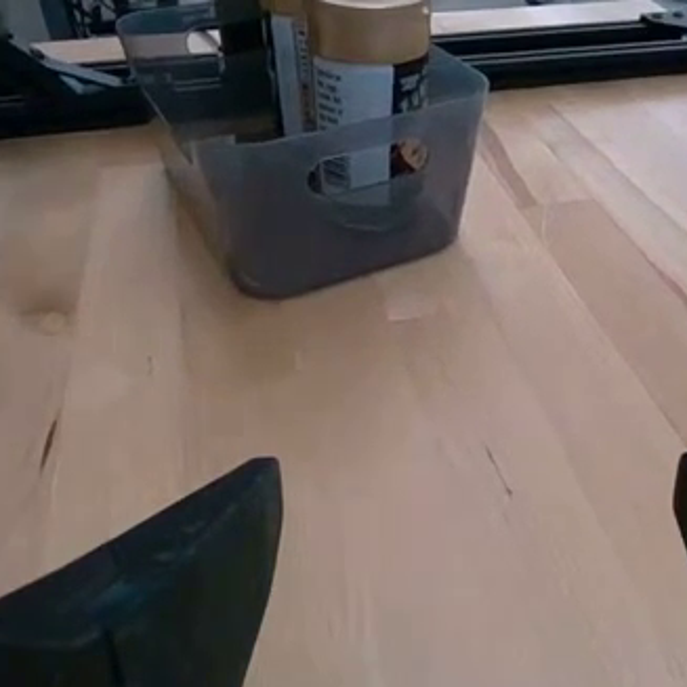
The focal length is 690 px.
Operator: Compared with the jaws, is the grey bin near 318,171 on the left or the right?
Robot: Hmm, left.
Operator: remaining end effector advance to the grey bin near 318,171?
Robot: I'd say 21.3 cm.
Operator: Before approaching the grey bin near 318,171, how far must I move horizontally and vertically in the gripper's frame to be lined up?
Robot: Move 5.2 cm to the left and 3.6 cm up.
